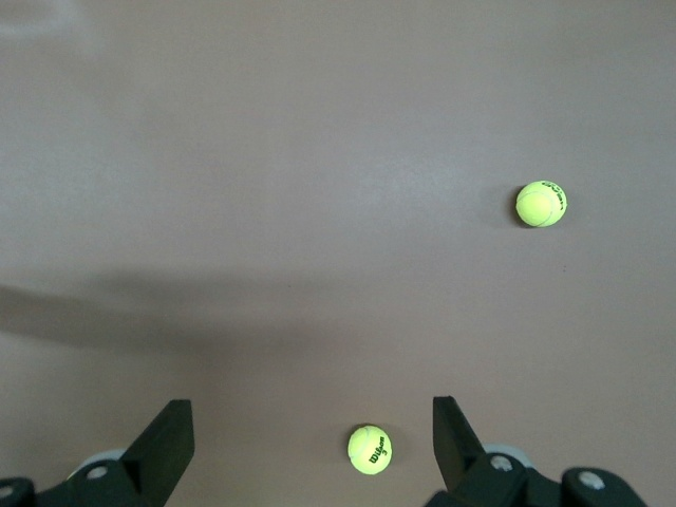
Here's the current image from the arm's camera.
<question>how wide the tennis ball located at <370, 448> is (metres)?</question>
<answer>About 0.066 m across.</answer>
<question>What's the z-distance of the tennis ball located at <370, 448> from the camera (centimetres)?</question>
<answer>60.9 cm.</answer>
